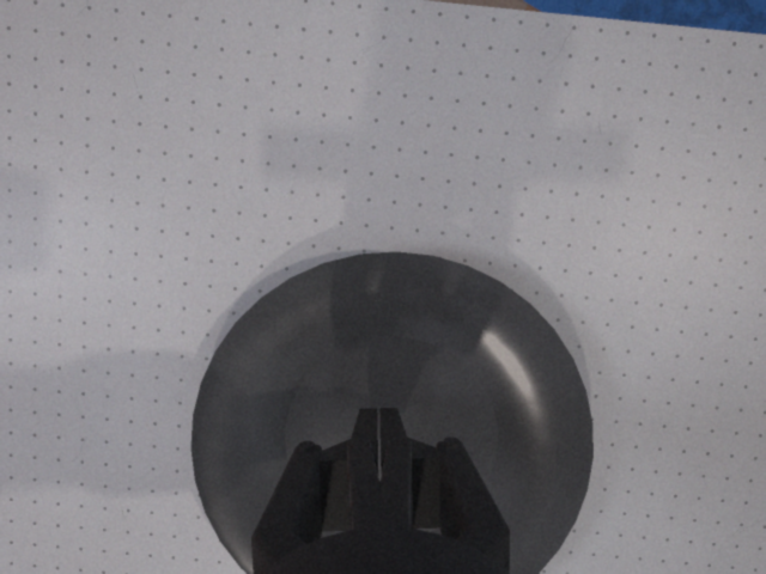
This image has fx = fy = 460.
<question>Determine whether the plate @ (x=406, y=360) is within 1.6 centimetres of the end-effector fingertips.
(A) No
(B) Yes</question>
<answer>(A) No</answer>
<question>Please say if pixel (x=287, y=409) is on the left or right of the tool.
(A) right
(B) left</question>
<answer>(B) left</answer>
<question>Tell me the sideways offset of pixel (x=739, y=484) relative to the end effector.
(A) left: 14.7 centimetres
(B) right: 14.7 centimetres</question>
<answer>(B) right: 14.7 centimetres</answer>
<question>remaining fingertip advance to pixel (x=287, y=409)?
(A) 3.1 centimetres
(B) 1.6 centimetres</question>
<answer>(B) 1.6 centimetres</answer>
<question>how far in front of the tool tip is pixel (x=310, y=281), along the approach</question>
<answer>0.6 centimetres</answer>
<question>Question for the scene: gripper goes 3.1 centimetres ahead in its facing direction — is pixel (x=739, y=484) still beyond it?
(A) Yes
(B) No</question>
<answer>(B) No</answer>
